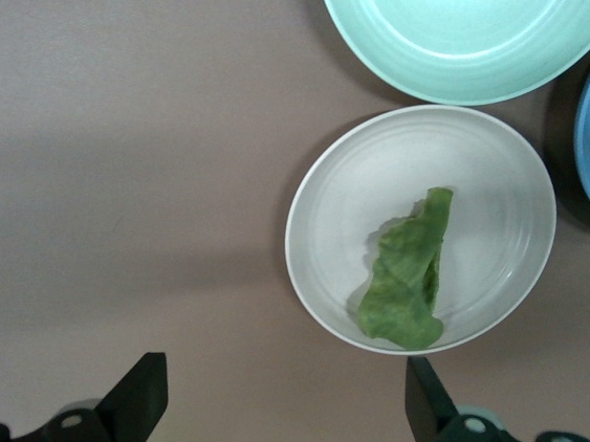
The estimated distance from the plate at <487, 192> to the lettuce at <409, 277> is 3.6 in.
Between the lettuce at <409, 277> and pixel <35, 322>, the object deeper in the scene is pixel <35, 322>.
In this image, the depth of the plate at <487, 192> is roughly 11.8 in.
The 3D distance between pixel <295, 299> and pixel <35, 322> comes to 8.6 in.
